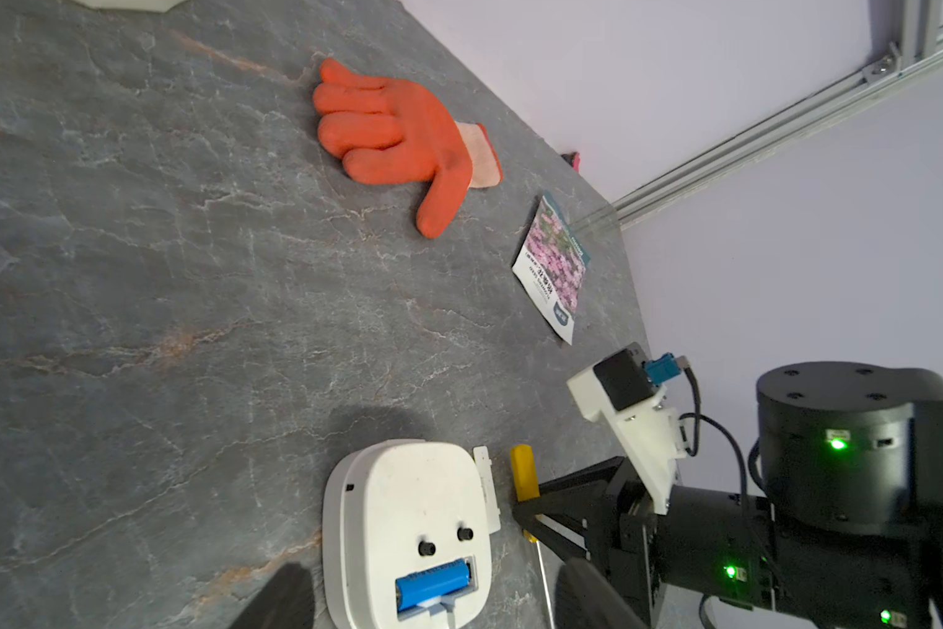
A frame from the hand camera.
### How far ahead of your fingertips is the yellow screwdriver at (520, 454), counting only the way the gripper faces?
19.4 centimetres more.

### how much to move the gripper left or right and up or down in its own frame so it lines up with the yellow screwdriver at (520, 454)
It's 7.2 centimetres right and 12.9 centimetres down in the gripper's frame.

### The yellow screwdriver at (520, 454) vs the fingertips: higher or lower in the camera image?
In the camera image, the yellow screwdriver at (520, 454) appears higher than the fingertips.

